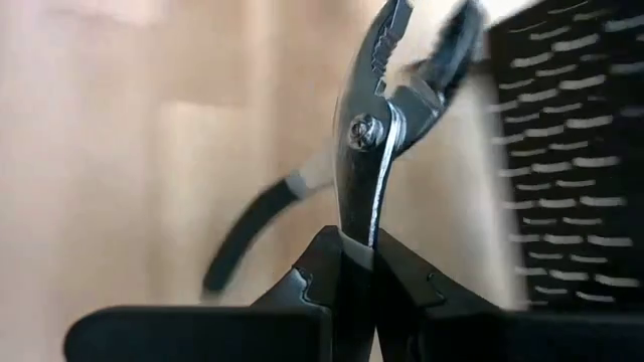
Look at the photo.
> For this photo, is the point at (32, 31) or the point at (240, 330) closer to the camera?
the point at (240, 330)
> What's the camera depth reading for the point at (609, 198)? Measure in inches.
8.2 inches
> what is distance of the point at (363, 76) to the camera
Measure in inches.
3.6 inches
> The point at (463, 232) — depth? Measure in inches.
11.1 inches
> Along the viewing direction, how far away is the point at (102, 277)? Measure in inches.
5.9 inches
